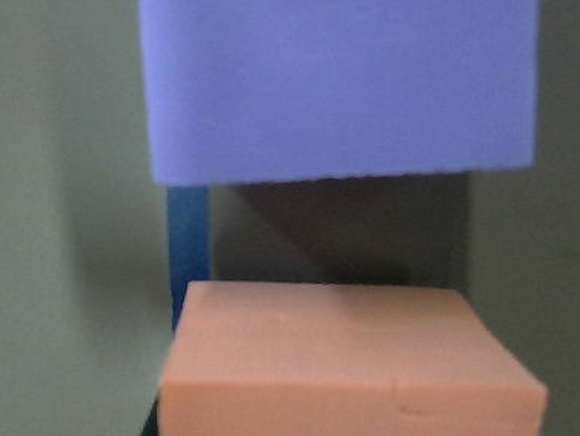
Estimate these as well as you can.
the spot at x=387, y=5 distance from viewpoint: 102 millimetres.
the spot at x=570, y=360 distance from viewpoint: 167 millimetres.
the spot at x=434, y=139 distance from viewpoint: 103 millimetres.
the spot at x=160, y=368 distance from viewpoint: 170 millimetres.
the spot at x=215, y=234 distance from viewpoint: 165 millimetres.
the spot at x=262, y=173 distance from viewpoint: 104 millimetres.
